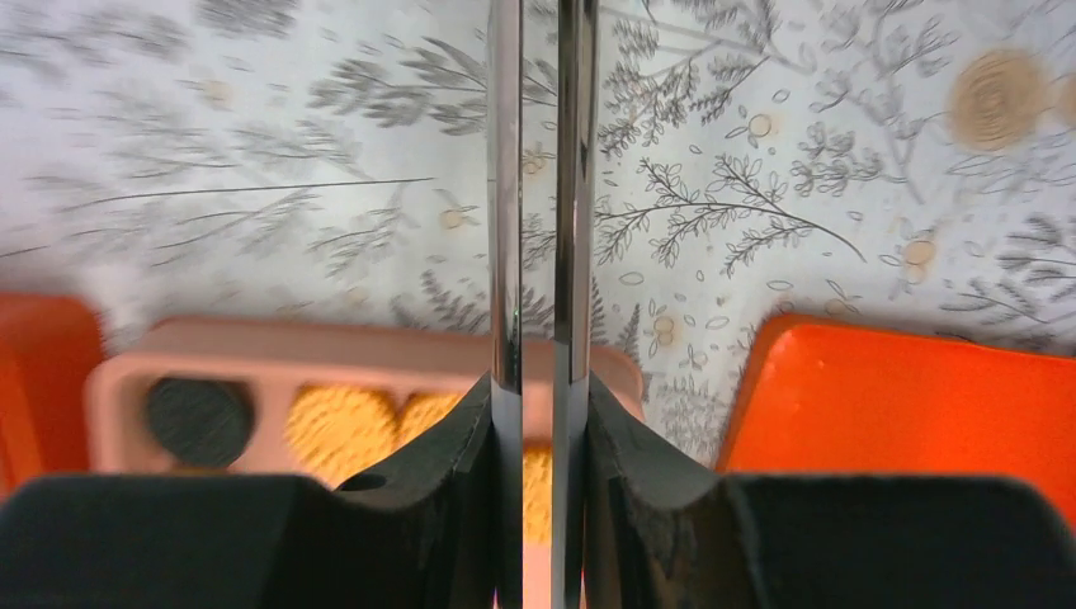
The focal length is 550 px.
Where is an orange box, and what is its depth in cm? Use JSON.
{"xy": [50, 335], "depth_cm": 22.5}
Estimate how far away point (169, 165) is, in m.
0.230
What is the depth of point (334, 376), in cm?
21.9
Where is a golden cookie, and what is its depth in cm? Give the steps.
Pixel: (341, 418)
Edge pixels: (294, 453), (389, 398)
Size in the image = sqrt((389 - 294)^2 + (453 - 398)^2) = 110 px
True size ≈ 4.9 cm
Depth = focal length * true size / size in the image = 550 * 4.9 / 110 = 24.5 cm
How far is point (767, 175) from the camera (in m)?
0.232
